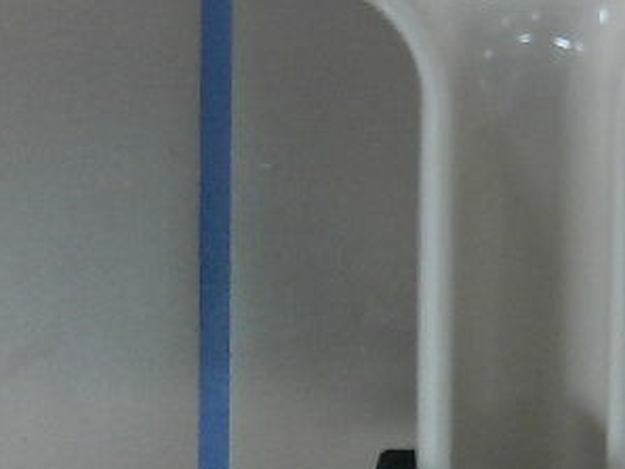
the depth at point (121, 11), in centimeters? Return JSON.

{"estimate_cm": 31.3}

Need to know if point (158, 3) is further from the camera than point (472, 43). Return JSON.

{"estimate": true}

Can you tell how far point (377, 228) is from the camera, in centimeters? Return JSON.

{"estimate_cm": 28.9}

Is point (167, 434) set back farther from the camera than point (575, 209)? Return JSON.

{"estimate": true}

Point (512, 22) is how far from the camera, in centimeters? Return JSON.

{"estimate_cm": 14.7}

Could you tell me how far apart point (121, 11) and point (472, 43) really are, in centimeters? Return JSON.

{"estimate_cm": 18.9}

